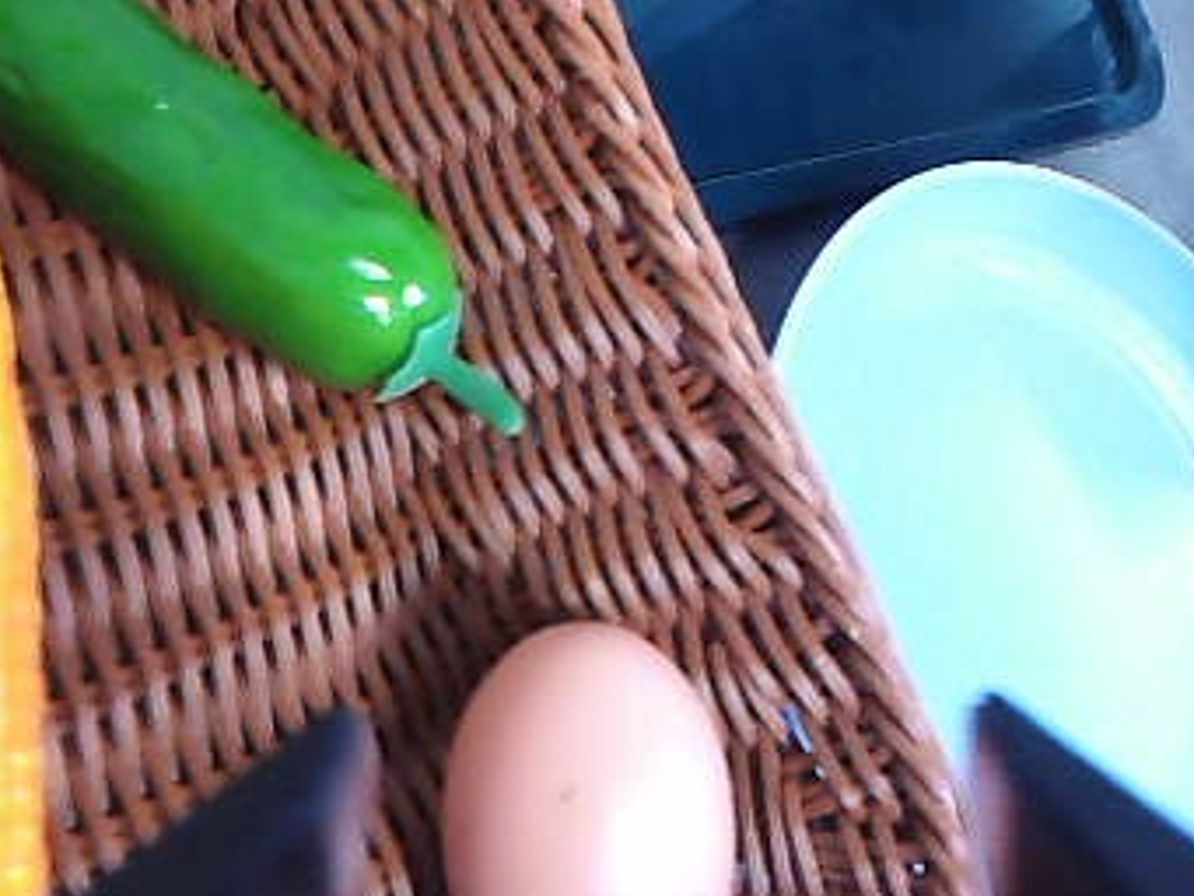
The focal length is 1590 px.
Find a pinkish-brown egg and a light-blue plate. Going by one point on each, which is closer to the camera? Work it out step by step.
Pinkish-brown egg: at (586, 796), depth ≈ 22.7 cm
Light-blue plate: at (1013, 358), depth ≈ 39.2 cm
Comparison: 22.7 < 39.2
Closer to the camera: pinkish-brown egg
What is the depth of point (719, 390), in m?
0.26
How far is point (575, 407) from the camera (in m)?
0.26
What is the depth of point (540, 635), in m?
0.25
